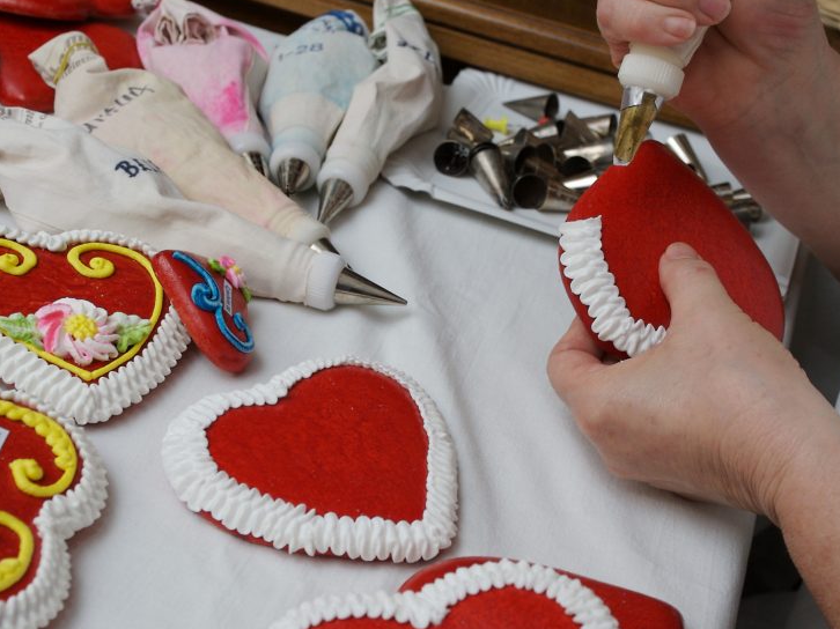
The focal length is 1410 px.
1. What is the Euclidean distance between the small red cookie located at (639,243) and the piping bag located at (112,193)? Measure in cm. Return JSON.
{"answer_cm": 28.3}
2. closer to camera: the pink stained piping bag located at (207,64) or the small red cookie located at (639,243)? Return JSON.
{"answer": "small red cookie"}
3. Report the point-to-point distance between the pink stained piping bag located at (207,64) and the point at (830,154). Measure in cm. Return JSON.
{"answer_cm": 38.8}
4. What is the distance between the camera and the piping bag located at (112,193)? Measure in cm. Return JSON.
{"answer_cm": 76.0}
5. Which sits further from the lens, the point at (832,509) or the point at (174,364)? Return JSON.
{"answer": "point at (174,364)"}
